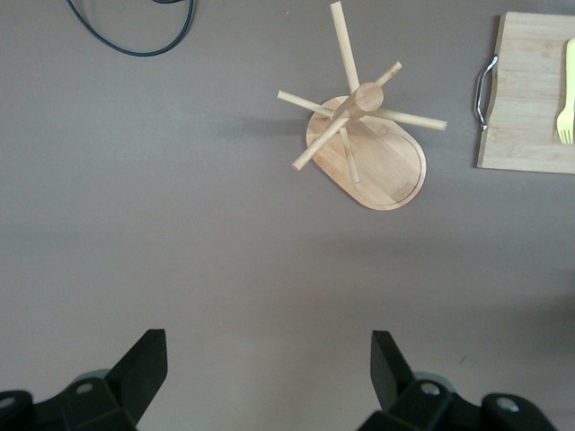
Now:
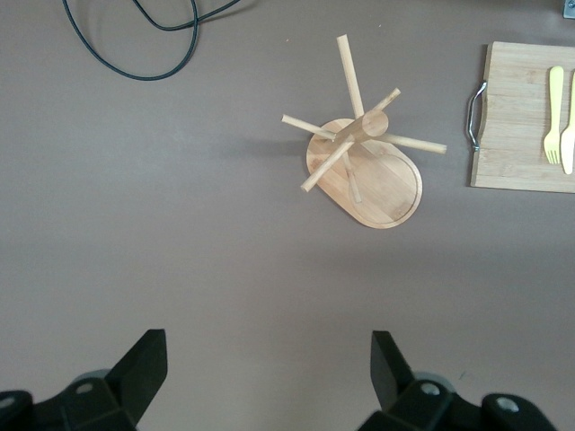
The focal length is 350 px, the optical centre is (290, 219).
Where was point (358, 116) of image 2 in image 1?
[352, 90]
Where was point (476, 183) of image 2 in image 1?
[483, 164]
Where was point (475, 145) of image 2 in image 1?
[483, 123]
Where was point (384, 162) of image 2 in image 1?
[386, 141]
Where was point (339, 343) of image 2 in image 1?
[338, 325]
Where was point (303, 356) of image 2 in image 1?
[302, 338]
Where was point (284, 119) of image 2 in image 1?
[280, 96]
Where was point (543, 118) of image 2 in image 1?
[557, 95]
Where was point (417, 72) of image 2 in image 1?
[423, 46]
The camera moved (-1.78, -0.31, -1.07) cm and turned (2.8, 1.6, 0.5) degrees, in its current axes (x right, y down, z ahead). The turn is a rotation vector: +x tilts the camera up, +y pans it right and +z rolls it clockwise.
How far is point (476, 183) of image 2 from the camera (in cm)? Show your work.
Same point in image 1: (483, 164)
Lens distortion: small
Without the rotation = (483, 164) rotated by (-2.8, -1.6, -0.5) degrees = (469, 180)
Shift in x = 469 − 476 = -7 px, too small to triangulate
Depth ≈ 59.7 cm
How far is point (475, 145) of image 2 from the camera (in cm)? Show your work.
Same point in image 1: (483, 123)
Lens distortion: small
Without the rotation = (483, 123) rotated by (-2.8, -1.6, -0.5) degrees = (467, 141)
Shift in x = 467 − 475 = -8 px, too small to triangulate
Depth ≈ 59.3 cm
